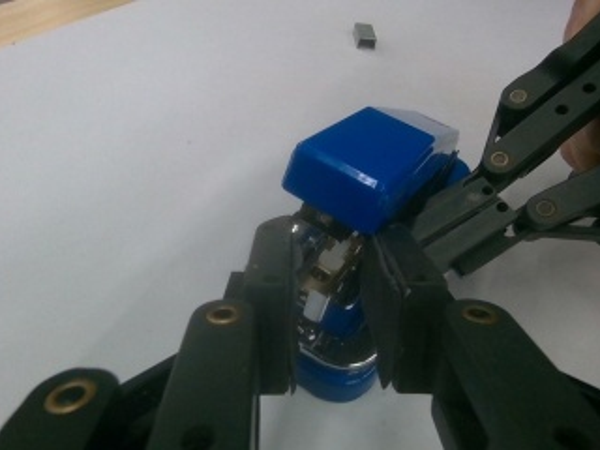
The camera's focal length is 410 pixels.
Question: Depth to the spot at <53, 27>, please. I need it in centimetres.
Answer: Depth: 30.3 centimetres.

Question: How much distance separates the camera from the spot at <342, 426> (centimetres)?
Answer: Roughly 12.8 centimetres from the viewpoint.

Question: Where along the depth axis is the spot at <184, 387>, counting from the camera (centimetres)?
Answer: The depth is 5.3 centimetres.

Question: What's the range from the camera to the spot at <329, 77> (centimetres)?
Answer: The depth is 26.2 centimetres.

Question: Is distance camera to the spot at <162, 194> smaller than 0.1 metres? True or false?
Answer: False

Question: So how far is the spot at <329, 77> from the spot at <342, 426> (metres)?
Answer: It's about 0.207 metres.

